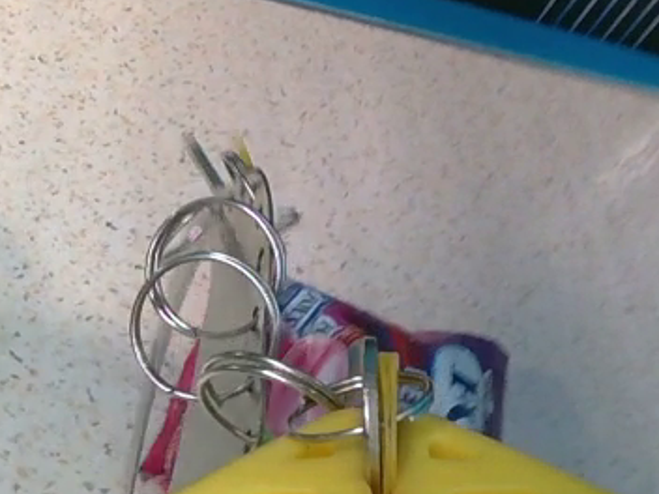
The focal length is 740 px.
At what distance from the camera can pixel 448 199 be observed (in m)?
0.46

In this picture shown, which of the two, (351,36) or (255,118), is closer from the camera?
(255,118)

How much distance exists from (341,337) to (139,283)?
99 millimetres

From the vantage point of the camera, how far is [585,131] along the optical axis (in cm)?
55.5

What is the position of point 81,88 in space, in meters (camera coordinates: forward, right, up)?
(0.407, -0.136, 0.088)

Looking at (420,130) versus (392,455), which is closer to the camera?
(392,455)

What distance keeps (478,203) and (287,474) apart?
40.8 cm

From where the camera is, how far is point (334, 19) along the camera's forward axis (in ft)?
1.71

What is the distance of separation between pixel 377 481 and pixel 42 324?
28.6 cm

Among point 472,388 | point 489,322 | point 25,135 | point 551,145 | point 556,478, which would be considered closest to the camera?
point 556,478

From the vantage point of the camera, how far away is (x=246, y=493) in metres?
0.07

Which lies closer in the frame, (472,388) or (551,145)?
(472,388)

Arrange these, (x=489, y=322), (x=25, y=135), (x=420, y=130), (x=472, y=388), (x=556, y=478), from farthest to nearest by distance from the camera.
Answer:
(x=420, y=130), (x=489, y=322), (x=25, y=135), (x=472, y=388), (x=556, y=478)

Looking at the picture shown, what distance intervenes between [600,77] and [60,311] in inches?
19.42

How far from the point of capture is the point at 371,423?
0.08m

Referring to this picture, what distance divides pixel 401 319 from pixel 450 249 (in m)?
0.06

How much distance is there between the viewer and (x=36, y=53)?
1.343 ft

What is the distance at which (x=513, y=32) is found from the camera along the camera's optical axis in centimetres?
61.5

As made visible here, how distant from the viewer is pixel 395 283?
0.41 metres

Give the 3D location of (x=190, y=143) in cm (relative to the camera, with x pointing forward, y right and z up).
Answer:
(40.7, -7.7, 5.8)

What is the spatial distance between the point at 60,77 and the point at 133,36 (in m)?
0.06

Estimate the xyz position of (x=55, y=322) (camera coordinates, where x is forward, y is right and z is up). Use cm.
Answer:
(33.3, -12.0, -3.3)

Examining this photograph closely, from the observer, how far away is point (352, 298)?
1.296 feet
